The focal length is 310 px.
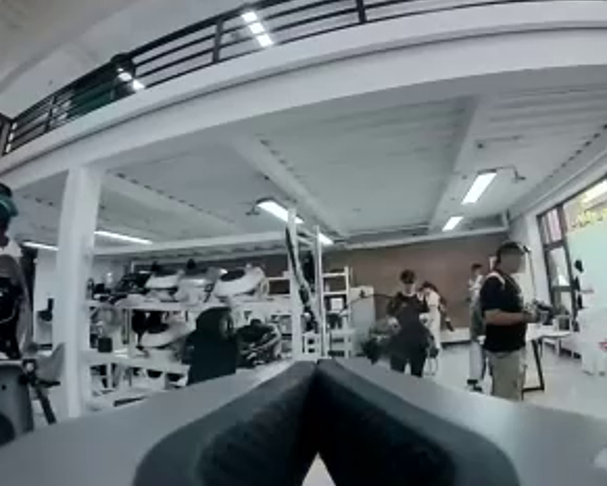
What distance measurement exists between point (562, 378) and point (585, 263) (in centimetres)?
177.3

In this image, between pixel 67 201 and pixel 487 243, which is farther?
pixel 487 243

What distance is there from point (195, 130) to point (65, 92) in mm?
2393

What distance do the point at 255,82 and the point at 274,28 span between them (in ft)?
2.300

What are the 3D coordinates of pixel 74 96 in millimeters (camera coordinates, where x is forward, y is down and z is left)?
(2836, -1548, 2571)

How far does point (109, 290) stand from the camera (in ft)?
7.223

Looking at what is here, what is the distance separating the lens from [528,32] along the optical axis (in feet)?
4.549

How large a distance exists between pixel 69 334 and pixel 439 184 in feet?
14.352

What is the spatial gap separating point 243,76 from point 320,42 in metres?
0.542

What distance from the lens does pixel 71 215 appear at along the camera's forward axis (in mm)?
2307

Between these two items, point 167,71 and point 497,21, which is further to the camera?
point 167,71

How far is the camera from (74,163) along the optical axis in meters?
2.384

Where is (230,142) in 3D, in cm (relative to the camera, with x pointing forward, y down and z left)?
(238.8, -78.9, 58.7)

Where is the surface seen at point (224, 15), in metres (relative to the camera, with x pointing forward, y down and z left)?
(2.317, -1.984, 0.724)

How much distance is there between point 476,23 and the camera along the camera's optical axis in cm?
141.7

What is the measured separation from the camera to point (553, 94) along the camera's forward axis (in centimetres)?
200.8

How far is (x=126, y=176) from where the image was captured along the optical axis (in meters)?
3.257

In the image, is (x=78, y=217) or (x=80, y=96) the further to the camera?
(x=80, y=96)

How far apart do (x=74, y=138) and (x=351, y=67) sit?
2449 mm

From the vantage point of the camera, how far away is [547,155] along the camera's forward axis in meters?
3.192

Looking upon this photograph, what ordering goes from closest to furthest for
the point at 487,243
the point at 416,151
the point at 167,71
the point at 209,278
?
the point at 209,278 → the point at 167,71 → the point at 416,151 → the point at 487,243

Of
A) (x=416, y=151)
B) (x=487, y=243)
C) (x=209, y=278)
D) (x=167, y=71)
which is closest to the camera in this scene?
(x=209, y=278)

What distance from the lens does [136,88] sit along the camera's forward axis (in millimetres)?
2612
